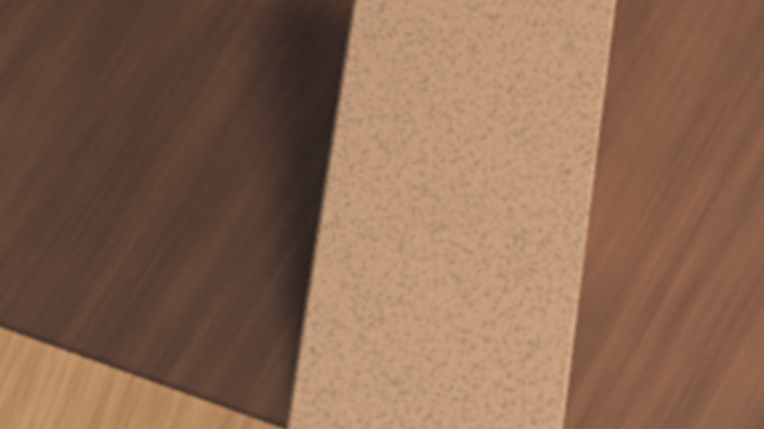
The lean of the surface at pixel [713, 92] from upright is 90°.
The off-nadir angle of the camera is 6°.
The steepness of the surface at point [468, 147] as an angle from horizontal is 0°.
